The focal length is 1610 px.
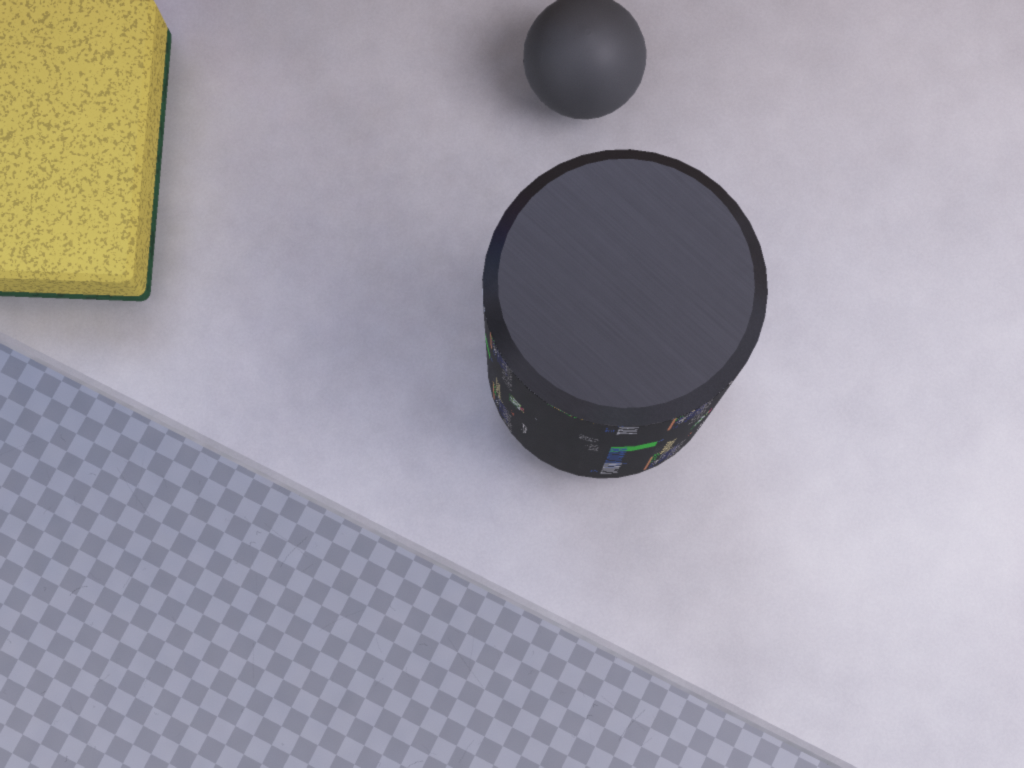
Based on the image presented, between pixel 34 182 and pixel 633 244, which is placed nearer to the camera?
pixel 633 244

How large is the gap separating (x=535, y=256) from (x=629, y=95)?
12.2 centimetres

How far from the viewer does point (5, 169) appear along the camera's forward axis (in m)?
0.51

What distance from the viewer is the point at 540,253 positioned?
1.359ft

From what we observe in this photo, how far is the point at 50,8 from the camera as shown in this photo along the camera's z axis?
1.689 feet

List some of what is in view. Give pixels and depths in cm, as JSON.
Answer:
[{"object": "ball", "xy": [584, 57], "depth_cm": 50.0}]

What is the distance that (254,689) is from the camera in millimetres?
1167

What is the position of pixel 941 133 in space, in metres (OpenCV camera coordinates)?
(0.143, -0.083, 0.536)

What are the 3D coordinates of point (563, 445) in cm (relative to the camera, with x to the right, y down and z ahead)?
(1.5, 1.8, 46.1)

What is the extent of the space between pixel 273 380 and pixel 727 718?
0.73 metres

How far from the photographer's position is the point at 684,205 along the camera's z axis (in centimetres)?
41.7

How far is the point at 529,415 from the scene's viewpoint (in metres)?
0.45

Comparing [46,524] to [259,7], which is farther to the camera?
[46,524]

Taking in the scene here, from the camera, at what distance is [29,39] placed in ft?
1.68

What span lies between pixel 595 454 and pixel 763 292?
0.08 metres

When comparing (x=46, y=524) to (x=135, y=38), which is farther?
(x=46, y=524)

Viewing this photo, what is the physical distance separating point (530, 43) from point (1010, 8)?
16.7 cm

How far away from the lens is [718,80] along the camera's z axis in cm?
54.0
